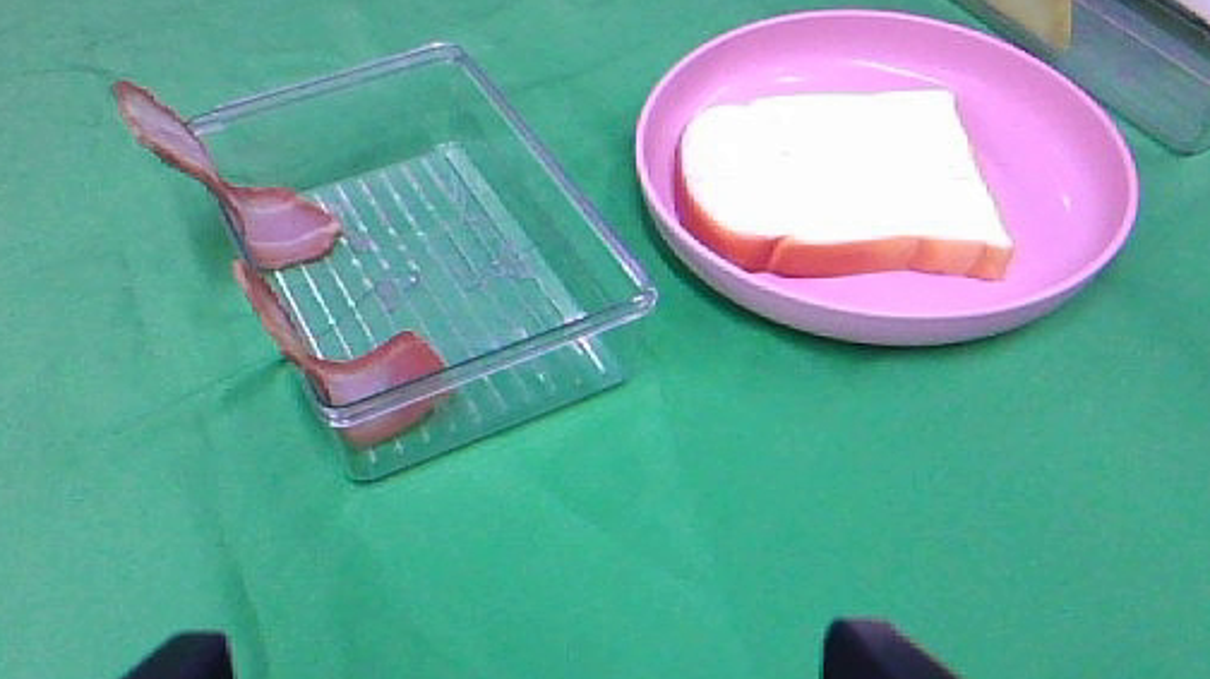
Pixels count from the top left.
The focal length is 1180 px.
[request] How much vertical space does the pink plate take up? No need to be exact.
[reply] Around 0.03 metres.
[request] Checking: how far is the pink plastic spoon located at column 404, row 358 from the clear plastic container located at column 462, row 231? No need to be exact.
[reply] Around 0.09 metres.
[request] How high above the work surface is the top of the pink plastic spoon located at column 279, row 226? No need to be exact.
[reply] Around 0.09 metres.
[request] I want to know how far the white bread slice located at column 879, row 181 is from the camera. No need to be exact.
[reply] Around 0.51 metres.
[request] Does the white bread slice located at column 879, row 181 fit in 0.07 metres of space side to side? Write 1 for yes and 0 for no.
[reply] 0
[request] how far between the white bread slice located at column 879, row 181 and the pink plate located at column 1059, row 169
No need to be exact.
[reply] Around 0.09 metres.
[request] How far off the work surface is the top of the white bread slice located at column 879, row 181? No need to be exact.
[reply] Around 0.03 metres.
